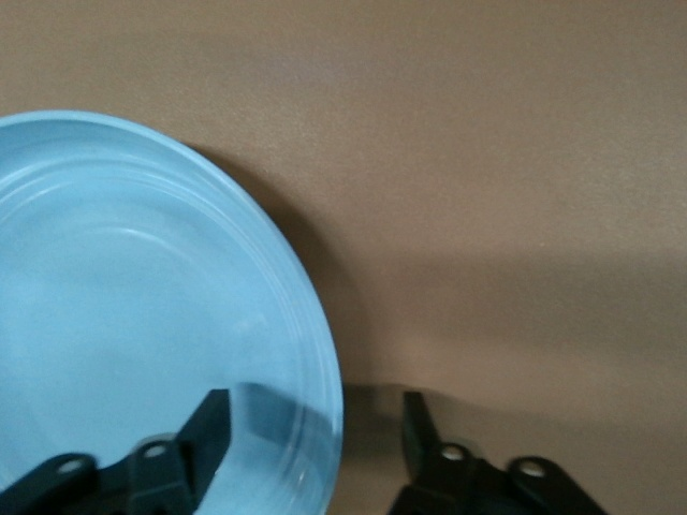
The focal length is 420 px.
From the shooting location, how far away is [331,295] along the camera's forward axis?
0.154 metres

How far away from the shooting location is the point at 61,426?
0.171 meters

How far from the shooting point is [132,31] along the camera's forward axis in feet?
0.511

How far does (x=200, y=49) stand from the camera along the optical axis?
152 millimetres

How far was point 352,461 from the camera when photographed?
0.160 m

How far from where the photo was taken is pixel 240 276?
15.0 centimetres

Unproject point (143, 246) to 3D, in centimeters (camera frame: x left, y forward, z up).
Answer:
(7.7, 15.8, 0.5)

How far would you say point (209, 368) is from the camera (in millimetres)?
158

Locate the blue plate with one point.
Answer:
[129,321]

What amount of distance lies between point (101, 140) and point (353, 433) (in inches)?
5.57

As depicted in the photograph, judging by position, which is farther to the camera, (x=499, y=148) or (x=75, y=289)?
(x=75, y=289)

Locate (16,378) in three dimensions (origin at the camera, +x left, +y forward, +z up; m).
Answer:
(0.138, 0.173, -0.050)

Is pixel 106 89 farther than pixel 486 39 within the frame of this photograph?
Yes

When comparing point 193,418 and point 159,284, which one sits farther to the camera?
point 159,284

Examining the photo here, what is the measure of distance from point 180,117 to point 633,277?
0.170m

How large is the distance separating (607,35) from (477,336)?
0.106 meters

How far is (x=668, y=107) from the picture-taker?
13.0cm

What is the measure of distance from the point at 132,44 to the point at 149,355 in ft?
0.393
